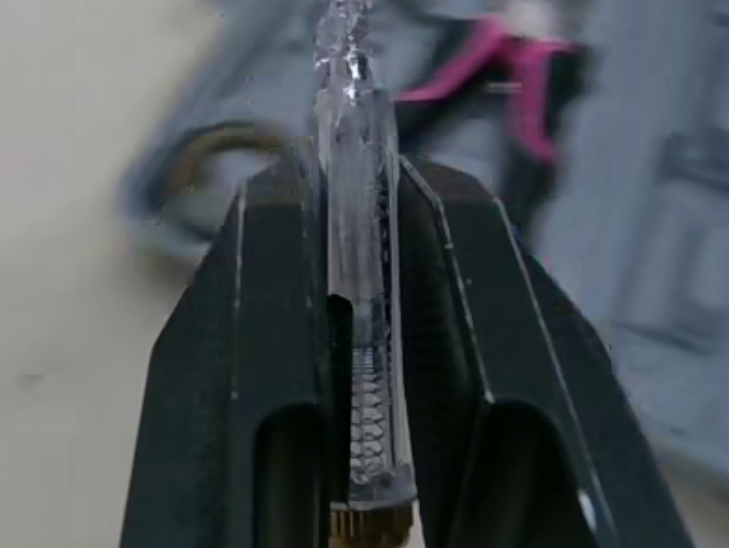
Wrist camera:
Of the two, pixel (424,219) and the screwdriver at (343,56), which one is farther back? the screwdriver at (343,56)
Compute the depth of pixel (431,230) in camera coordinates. ~7.3 cm
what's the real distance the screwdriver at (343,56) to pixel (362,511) ~6.2 cm
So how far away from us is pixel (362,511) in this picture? ~8.1 cm
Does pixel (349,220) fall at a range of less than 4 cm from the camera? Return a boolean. false
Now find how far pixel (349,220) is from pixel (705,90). ~21.5 cm
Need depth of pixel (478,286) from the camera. ~6.7 cm
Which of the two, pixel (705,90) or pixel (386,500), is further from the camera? pixel (705,90)
